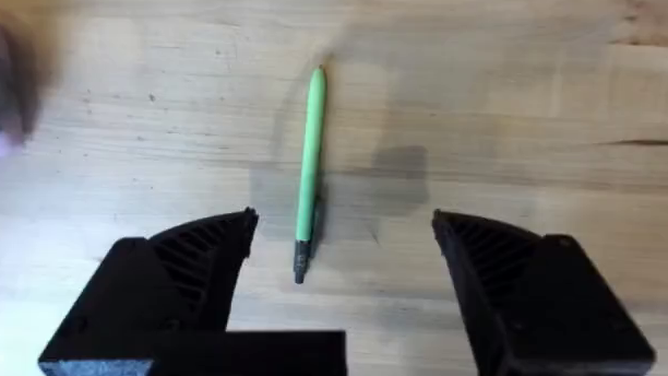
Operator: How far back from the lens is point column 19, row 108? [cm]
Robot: roughly 26.7 cm
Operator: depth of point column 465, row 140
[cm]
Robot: roughly 26.2 cm
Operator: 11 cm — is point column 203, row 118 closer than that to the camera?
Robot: no
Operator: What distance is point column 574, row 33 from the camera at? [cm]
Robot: roughly 24.1 cm
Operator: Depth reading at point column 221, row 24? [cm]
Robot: roughly 25.1 cm
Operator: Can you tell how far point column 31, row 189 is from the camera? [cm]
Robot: roughly 28.9 cm
